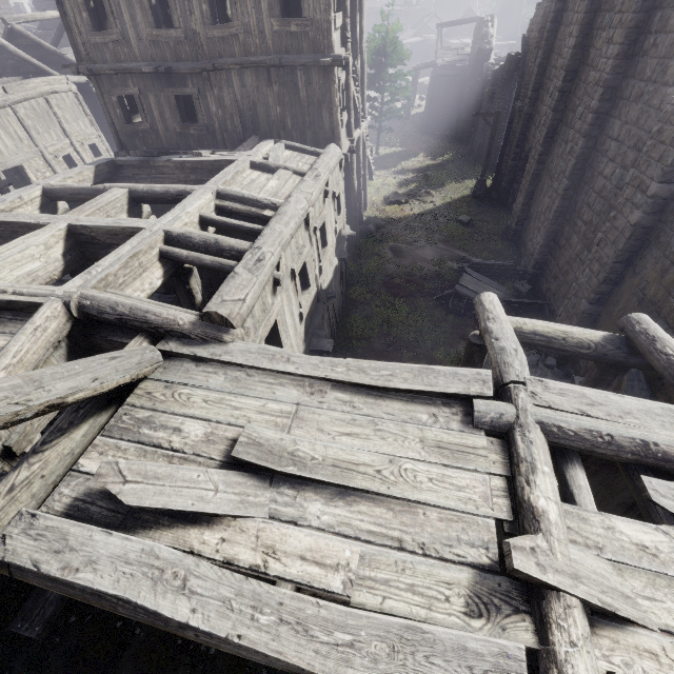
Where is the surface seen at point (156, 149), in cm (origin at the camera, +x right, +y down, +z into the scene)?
(-749, -780, 1398)

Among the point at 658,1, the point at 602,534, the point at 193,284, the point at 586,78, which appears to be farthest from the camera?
the point at 586,78

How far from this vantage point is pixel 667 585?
8.76 ft

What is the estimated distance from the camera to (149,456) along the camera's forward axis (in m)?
3.56

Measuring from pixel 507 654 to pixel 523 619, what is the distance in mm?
293

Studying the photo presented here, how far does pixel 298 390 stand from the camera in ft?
13.4

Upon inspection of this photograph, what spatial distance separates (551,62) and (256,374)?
70.3ft

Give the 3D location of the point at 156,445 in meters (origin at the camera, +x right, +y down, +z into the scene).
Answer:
(-1.96, 1.18, 3.65)

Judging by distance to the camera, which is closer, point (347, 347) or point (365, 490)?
point (365, 490)

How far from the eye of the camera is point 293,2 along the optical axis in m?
11.8

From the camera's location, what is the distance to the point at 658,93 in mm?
8391

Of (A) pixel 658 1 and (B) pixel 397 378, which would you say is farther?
(A) pixel 658 1

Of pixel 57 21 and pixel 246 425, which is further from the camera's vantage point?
pixel 57 21

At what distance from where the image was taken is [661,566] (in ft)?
8.95

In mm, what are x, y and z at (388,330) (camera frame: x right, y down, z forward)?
(1908, -256, 12586)

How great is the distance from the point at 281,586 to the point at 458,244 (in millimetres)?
18336

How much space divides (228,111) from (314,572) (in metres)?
14.7

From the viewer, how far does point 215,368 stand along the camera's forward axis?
4.42m

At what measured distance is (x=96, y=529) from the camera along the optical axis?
2938 mm

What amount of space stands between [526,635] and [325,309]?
8700 mm

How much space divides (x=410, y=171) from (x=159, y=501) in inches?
1100

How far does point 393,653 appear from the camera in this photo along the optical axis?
2.30m

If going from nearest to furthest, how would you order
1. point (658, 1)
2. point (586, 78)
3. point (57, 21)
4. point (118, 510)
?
point (118, 510), point (658, 1), point (586, 78), point (57, 21)
